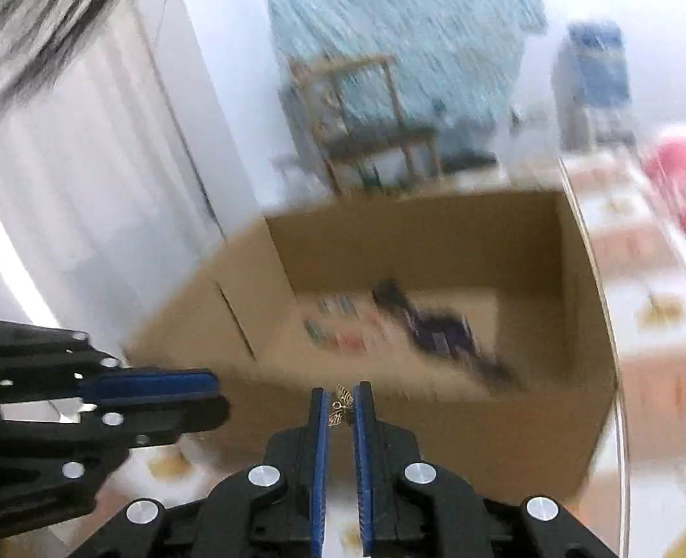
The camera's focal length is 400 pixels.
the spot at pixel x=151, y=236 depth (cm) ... 148.2
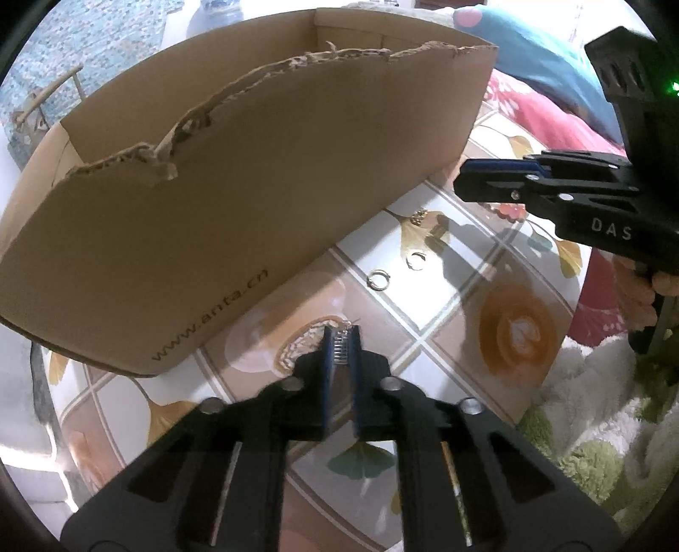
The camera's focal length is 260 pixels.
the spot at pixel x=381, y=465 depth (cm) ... 9.7
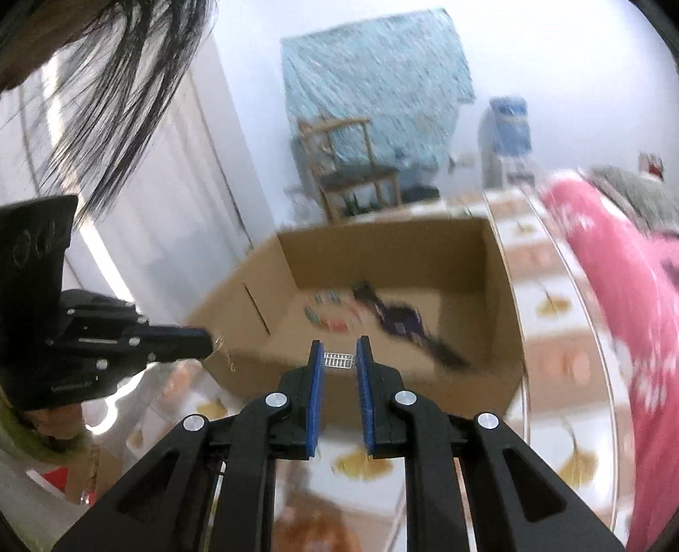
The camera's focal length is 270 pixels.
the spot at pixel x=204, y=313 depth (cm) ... 26.8
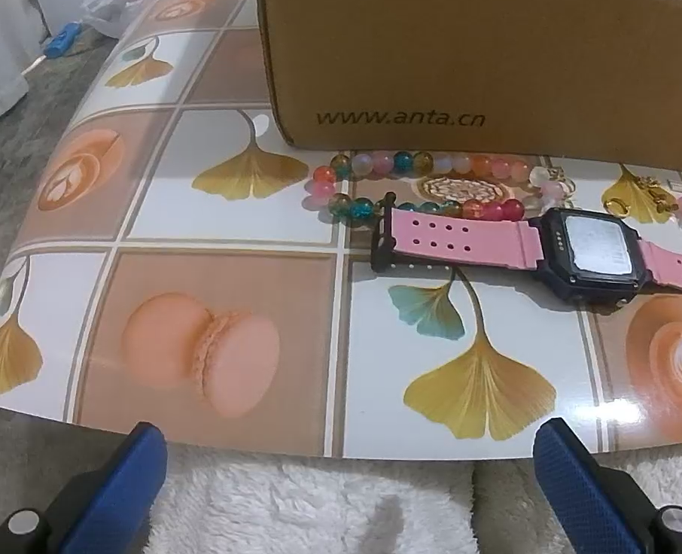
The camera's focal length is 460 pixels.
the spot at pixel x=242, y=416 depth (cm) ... 14.7
